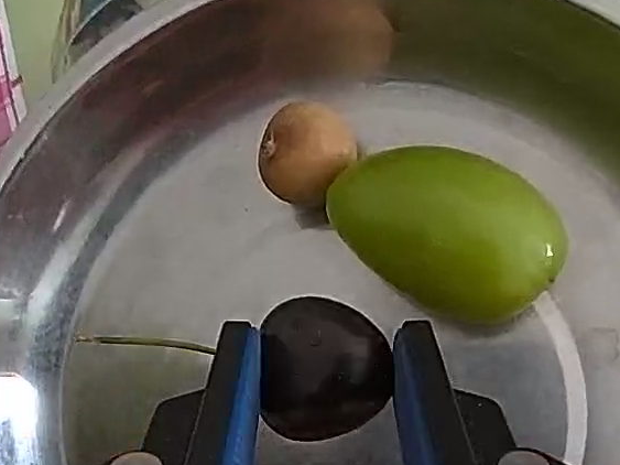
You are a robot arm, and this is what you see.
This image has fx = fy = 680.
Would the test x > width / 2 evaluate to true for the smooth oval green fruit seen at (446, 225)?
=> Yes
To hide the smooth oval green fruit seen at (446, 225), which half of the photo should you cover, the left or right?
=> Right
